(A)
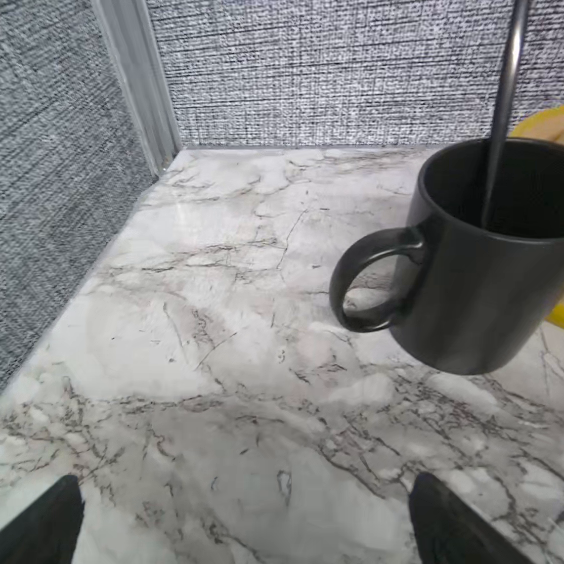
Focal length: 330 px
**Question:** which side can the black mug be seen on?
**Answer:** Right

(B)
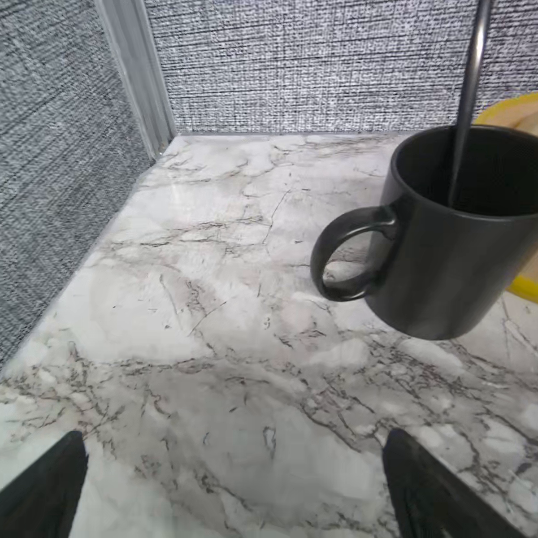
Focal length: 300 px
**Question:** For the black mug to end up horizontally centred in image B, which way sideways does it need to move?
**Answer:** Left

